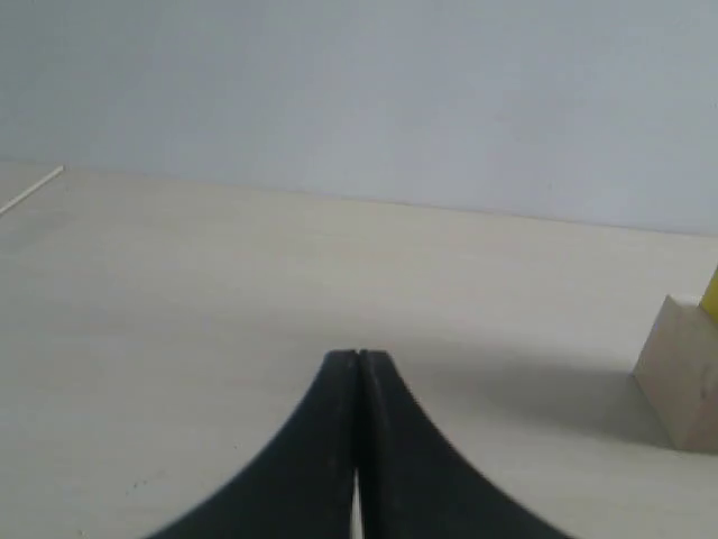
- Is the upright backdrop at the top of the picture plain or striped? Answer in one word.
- Plain
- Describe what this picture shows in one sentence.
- A dark gripper points out over a mostly empty pale surface, with a pale block and part of something yellow at the right edge and a light grey backdrop behind.
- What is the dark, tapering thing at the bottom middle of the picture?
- The robot's gripper
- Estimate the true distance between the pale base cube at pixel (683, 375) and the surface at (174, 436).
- 13.1 inches
